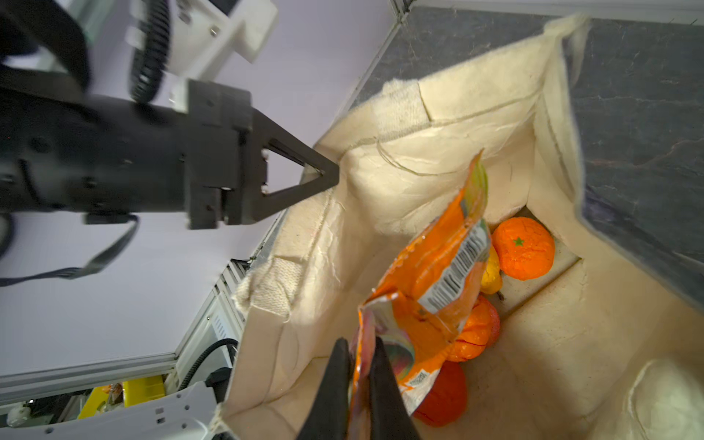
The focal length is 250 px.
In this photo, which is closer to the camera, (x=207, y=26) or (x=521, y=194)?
(x=207, y=26)

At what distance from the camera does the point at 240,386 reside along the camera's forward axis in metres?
0.160

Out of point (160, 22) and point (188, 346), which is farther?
point (188, 346)

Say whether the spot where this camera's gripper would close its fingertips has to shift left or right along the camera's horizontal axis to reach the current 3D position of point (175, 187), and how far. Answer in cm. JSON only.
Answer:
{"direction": "left", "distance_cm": 9.4}

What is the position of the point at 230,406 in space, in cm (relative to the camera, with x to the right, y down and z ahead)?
(-7.8, 11.4, 15.3)

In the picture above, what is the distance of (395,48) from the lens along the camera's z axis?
1.780ft

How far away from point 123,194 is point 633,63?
1.756 ft

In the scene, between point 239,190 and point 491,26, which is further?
point 491,26

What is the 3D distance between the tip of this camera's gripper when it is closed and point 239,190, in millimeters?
102

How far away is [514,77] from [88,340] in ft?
2.547

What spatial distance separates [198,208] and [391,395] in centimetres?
10.8

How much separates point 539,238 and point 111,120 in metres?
0.375

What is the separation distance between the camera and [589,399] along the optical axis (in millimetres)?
219

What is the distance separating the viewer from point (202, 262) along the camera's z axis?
0.586m

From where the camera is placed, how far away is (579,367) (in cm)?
23.6

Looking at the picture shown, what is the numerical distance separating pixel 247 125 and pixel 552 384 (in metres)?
0.345

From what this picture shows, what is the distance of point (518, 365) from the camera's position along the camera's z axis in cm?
27.4

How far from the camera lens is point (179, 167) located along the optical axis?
127mm

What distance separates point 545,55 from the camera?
95 millimetres

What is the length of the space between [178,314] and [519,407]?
70.3cm

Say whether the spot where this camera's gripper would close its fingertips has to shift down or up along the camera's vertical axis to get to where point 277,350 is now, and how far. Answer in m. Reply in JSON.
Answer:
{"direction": "down", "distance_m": 0.046}

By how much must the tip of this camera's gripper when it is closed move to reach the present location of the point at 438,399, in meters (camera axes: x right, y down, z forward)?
(0.087, 0.133, 0.163)

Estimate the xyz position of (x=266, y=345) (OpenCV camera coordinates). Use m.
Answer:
(-0.065, 0.090, 0.177)

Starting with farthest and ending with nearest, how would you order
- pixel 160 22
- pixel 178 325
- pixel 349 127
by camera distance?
pixel 178 325
pixel 349 127
pixel 160 22

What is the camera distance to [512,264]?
0.961 ft

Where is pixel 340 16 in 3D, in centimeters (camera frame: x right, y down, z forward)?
(-3.4, -38.6, 52.1)

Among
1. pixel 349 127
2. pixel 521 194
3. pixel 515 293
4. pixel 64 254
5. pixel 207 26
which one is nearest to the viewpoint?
pixel 207 26
